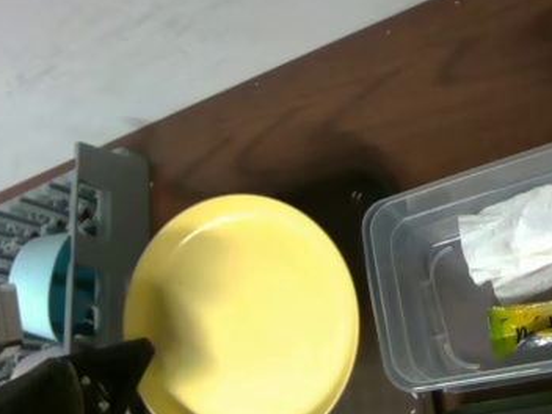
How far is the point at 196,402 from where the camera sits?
0.381m

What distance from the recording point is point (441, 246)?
1.372ft

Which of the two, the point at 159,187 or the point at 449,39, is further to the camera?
the point at 159,187

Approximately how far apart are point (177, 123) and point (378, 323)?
1.365 feet

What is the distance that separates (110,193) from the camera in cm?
59.6

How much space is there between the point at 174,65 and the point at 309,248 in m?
0.320

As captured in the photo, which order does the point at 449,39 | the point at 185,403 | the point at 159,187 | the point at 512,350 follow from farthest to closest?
the point at 159,187, the point at 449,39, the point at 185,403, the point at 512,350

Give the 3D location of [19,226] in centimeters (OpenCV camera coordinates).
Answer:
(-34.7, 2.7, 72.7)

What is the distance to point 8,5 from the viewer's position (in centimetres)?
49.8

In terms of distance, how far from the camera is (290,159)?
54.2cm

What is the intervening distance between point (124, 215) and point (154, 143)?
11.5 centimetres

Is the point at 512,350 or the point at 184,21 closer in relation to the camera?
the point at 512,350

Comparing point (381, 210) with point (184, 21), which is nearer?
point (381, 210)

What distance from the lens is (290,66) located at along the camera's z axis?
58.2 centimetres

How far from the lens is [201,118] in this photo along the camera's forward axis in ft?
2.087

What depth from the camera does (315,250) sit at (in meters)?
0.360

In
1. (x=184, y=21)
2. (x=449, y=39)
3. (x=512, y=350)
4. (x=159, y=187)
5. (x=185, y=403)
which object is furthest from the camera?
(x=159, y=187)

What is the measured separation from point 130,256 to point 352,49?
0.335 m

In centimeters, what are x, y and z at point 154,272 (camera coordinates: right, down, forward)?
(-9.4, 5.1, 40.8)

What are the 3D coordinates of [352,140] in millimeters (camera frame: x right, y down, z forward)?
(77, -67, 508)

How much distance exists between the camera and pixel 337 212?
1.604 feet

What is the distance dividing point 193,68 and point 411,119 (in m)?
0.257
